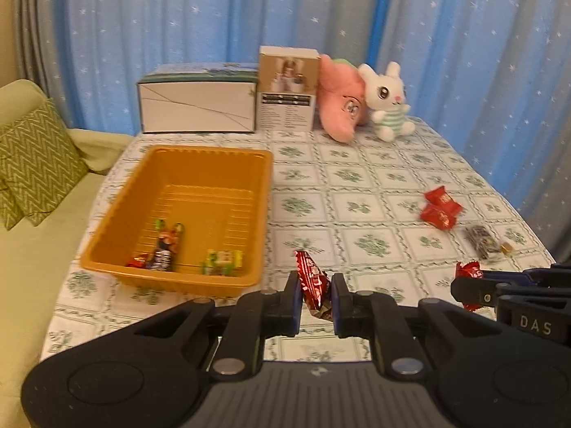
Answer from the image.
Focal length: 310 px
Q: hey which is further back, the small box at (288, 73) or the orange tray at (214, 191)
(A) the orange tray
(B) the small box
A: (B)
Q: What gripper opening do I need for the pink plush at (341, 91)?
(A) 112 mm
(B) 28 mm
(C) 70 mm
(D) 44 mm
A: (A)
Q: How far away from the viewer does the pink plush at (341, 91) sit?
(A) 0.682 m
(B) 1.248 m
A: (A)
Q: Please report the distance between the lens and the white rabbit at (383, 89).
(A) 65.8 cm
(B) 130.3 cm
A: (A)
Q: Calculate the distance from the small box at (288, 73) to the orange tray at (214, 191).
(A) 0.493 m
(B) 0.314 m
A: (B)
